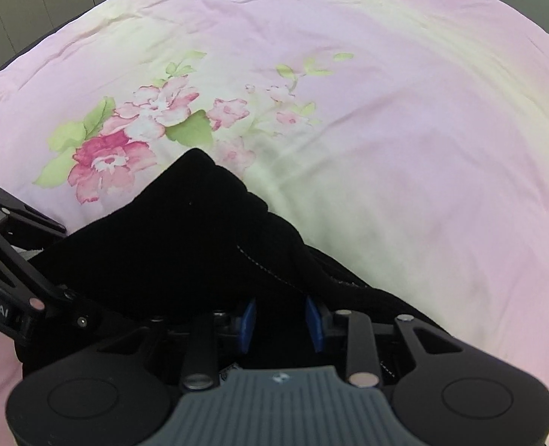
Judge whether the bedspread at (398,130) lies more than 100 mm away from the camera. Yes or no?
yes

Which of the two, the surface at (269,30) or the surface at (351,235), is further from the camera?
Probably the surface at (269,30).

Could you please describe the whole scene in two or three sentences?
A crumpled piece of black fabric, possibly a garment, lies on a pale pink cloth printed with flowers and green leaves. Dark gripper parts are visible along the bottom and at the left edge of the view, close to the black fabric.

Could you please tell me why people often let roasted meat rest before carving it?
Resting helps the meat keep more of its juices when it is cut.

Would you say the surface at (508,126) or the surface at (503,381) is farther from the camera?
I think the surface at (508,126).

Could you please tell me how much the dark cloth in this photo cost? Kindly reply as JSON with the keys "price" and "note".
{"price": null, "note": "Sorry, the price can't be told from the photo."}

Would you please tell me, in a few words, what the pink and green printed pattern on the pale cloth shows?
Flowers with leaves.

